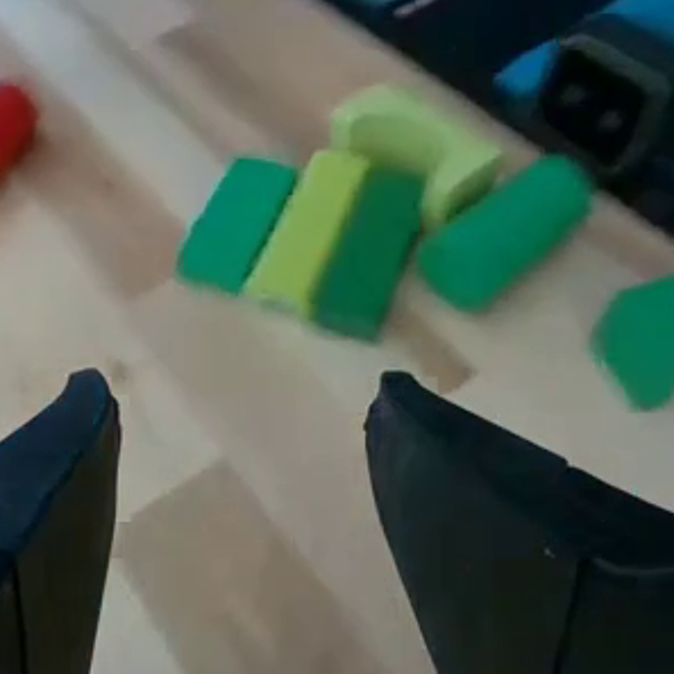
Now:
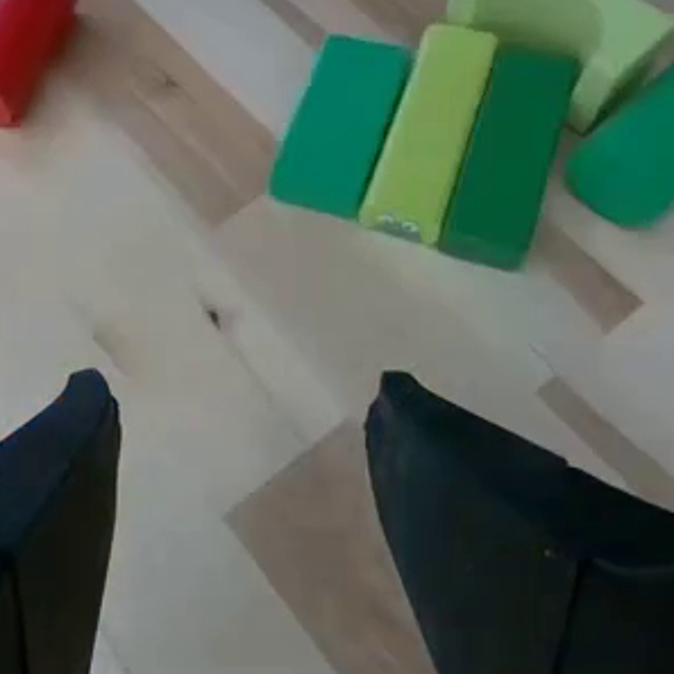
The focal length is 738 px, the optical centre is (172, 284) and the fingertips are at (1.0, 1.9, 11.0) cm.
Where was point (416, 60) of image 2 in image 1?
[303, 175]
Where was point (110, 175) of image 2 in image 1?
[48, 256]
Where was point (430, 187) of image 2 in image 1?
[304, 273]
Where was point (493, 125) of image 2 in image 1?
[360, 227]
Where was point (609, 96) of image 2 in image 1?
[447, 207]
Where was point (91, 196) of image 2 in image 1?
[31, 271]
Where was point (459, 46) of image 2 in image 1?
[338, 166]
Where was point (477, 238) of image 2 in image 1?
[341, 315]
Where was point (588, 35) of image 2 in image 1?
[434, 160]
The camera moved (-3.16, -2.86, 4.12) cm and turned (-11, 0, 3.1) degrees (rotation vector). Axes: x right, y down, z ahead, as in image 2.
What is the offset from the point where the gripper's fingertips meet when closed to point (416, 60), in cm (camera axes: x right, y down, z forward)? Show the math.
Same point in image 1: (303, 175)
Lens distortion: small
Corrected for the turn = (303, 175) rotated by (11, 0, -3.1) degrees = (299, 17)
Parallax in x = 299 - 416 = -117 px
Pixels from centre = 299 - 172 = 127 px
Depth = (focal length * move right - pixels from centre * move ahead) / parallax = (738 * (-3.16) - 127 * 4.12) / (-117) = (-2332.08 - 523.24) / (-117) = -2855.32 / (-117) = 24.4 cm
Right of the camera = (x - centre x) * depth / focal length = (416 - 172) * 24.4 / 738 = 8.1 cm
Down from the camera = (y - centre y) * depth / focal length = (60 - 284) * 24.4 / 738 = -7.4 cm
From the fingertips = (right, down, depth) - fingertips = (8.1, -7.4, 24.4) - (1.0, 1.9, 11.0) = (7.1, -9.3, 13.4) cm
Would the fingertips close on that exact spot? no
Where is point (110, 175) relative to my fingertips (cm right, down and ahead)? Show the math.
Same point in image 1: (48, 256)
Lens distortion: small
Corrected for the turn = (48, 256) rotated by (11, 0, -3.1) degrees = (40, 118)
Parallax in x = 40 - 110 = -70 px
Pixels from centre = 40 - 172 = -132 px
Depth = (focal length * move right - pixels from centre * move ahead) / parallax = (738 * (-3.16) - (-132) * 4.12) / (-70) = (-2332.08 - (-543.84)) / (-70) = -1788.24 / (-70) = 25.5 cm
Right of the camera = (x - centre x) * depth / focal length = (110 - 172) * 25.5 / 738 = -2.1 cm
Down from the camera = (y - centre y) * depth / focal length = (175 - 284) * 25.5 / 738 = -3.8 cm
From the fingertips = (right, down, depth) - fingertips = (-2.1, -3.8, 25.5) - (1.0, 1.9, 11.0) = (-3.1, -5.7, 14.5) cm
Would the fingertips close on that exact spot? no
